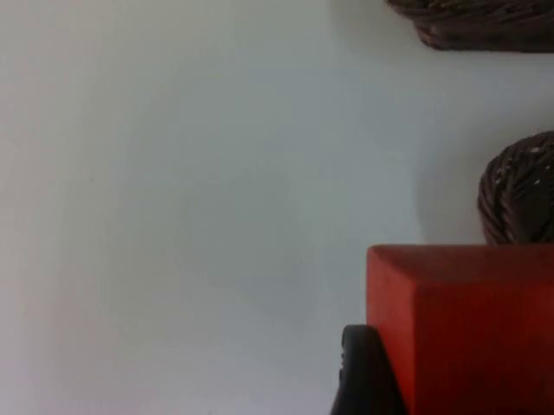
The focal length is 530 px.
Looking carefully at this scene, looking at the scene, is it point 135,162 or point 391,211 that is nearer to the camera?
point 391,211

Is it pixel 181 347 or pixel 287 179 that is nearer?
pixel 181 347

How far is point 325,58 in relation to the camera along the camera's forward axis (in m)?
0.376

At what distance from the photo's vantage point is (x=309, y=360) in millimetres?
319

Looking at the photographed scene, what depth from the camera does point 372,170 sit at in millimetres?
349

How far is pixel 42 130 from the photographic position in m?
0.380

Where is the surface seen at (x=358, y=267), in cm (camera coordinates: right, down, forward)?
(4.9, 3.2, 33.2)

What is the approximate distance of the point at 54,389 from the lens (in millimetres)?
329

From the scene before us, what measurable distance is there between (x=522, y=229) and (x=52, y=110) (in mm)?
318

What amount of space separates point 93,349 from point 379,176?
21.2 centimetres

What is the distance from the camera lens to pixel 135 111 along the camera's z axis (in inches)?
14.86

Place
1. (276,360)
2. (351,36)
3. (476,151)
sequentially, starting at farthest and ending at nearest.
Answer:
(351,36) → (476,151) → (276,360)

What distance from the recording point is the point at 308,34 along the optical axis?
38.2cm

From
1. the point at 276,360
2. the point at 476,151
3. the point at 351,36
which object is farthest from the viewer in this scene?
the point at 351,36

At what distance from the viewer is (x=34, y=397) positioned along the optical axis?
328 millimetres

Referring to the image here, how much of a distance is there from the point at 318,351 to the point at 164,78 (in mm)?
219

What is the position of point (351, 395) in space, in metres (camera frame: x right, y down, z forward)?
(0.011, 0.028, 0.085)

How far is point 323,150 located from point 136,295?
6.09 inches

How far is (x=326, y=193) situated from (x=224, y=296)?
0.307 feet

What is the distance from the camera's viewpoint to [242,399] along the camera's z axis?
31.7 cm

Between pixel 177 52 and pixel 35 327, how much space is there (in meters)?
0.212

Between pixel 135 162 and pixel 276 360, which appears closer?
pixel 276 360

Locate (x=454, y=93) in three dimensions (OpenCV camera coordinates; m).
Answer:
(0.117, -0.083, 0.359)
